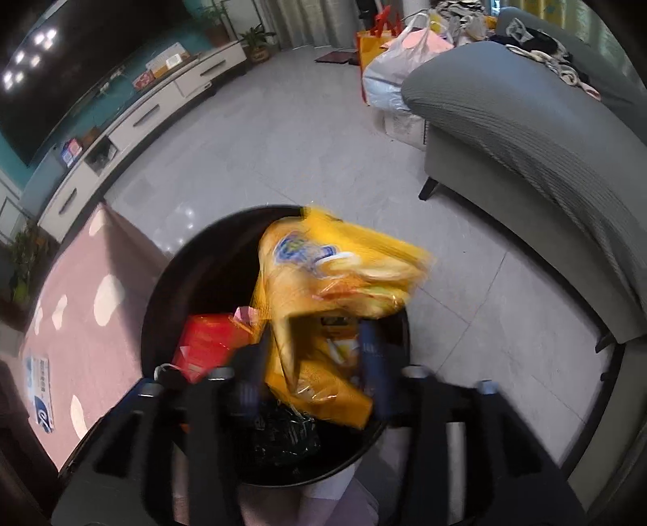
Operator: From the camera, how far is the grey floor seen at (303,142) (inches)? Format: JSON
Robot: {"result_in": 36.0}
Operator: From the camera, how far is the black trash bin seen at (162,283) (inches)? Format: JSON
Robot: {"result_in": 8.0}
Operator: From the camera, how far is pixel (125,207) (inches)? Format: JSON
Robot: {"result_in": 42.4}
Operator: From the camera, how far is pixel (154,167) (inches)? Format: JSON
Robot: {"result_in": 46.4}
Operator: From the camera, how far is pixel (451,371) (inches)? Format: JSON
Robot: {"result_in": 18.7}
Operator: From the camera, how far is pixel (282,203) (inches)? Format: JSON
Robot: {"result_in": 30.9}
